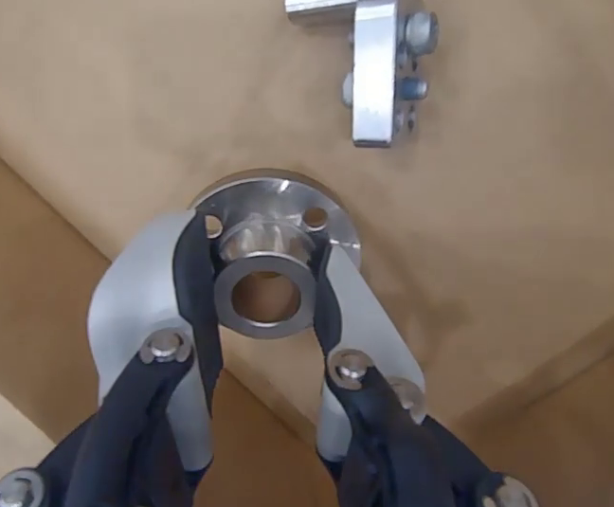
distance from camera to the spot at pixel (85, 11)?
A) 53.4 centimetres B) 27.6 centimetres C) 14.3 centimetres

C)

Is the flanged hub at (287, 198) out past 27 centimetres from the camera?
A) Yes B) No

B)

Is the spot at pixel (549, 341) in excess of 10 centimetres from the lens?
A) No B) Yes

B)

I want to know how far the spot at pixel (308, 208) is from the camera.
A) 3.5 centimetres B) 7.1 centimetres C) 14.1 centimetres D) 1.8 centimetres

C)

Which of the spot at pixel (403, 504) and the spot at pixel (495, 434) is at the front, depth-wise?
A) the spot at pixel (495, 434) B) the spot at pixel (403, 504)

B)

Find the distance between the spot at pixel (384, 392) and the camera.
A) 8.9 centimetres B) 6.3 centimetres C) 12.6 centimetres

A)

